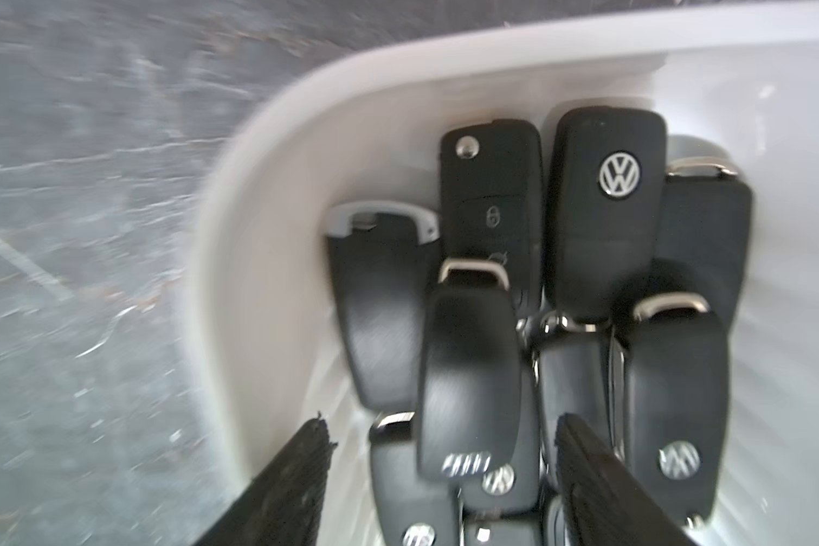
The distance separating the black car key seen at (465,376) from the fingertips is 2 centimeters.
